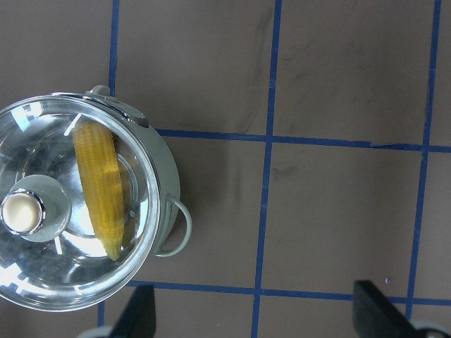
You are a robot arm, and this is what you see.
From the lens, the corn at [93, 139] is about 39.2 cm away.
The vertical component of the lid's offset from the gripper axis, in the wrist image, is 0.5 cm up.
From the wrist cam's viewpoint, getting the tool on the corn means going up.
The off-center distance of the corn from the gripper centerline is 17.4 cm left.
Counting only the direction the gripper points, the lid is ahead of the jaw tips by 26.1 cm.
